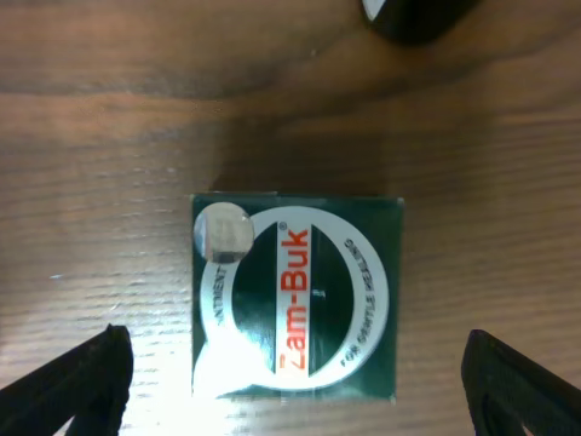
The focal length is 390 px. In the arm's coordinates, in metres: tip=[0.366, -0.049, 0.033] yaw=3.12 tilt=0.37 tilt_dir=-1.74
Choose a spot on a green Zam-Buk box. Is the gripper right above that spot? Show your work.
Green Zam-Buk box: at (295, 254)
Going straight down, the gripper lands at: (292, 329)
Gap right in the image ≈ 0.002 m
Gap up in the image ≈ 0.022 m
Image right, in the arm's axes = (cos(yaw), sin(yaw)) = (cos(3.12), sin(3.12)) = (-1.000, 0.022)
Image up, in the arm's axes = (-sin(yaw), cos(yaw)) = (-0.022, -1.000)
Move = gap right · image right + gap up · image up = 0.002 · (-1.000, 0.022) + 0.022 · (-0.022, -1.000) = (-0.002, -0.022) m
New position = tip + move = (0.366, -0.049) + (-0.002, -0.022) = (0.364, -0.071) m
Distance to move = √((-0.002)² + (-0.022)²) = 0.022 m
Lined up (within 0.02 m)? 0.022 ≥ 0.02, so no
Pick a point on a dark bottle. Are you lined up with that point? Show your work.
Dark bottle: at (412, 22)
Going straight down, the gripper lands at: (292, 329)
Gap right in the image ≈ 0.042 m
Gap up in the image ≈ 0.098 m
Image right, in the arm's axes = (cos(yaw), sin(yaw)) = (cos(3.12), sin(3.12)) = (-1.000, 0.022)
Image up, in the arm's axes = (-sin(yaw), cos(yaw)) = (-0.022, -1.000)
Move = gap right · image right + gap up · image up = 0.042 · (-1.000, 0.022) + 0.098 · (-0.022, -1.000) = (-0.044, -0.097) m
New position = tip + move = (0.366, -0.049) + (-0.044, -0.097) = (0.322, -0.146) m
Distance to move = √((-0.044)² + (-0.097)²) = 0.107 m
Lined up (within 0.02 m)? 0.107 ≥ 0.02, so no
